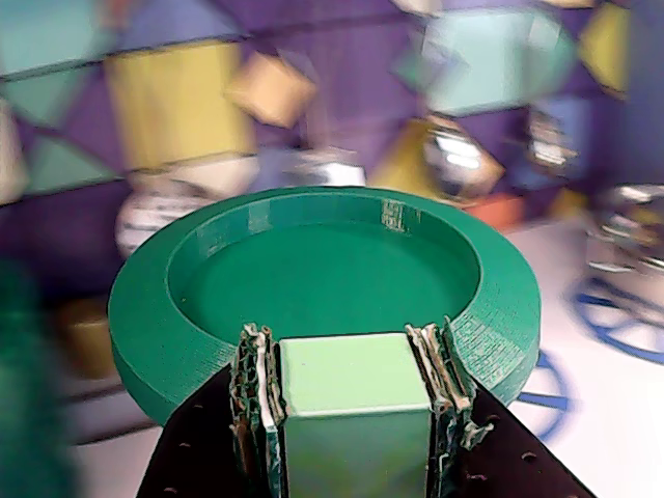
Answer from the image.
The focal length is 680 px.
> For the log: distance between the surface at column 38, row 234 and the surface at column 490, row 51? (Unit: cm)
26.7 centimeters
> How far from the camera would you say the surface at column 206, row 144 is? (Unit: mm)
341 millimeters
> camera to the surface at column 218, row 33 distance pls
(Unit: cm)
32.3 centimeters
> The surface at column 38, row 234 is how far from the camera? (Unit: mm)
321 millimeters
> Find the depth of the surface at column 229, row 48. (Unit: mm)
328 millimeters
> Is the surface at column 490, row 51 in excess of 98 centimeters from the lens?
nope
